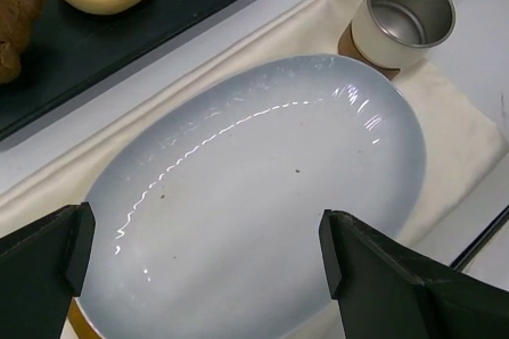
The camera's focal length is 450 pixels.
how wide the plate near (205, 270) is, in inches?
About 7.6 in.
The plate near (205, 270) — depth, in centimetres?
Around 35.3 cm.
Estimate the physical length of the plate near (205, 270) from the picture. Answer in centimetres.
31.4 cm.
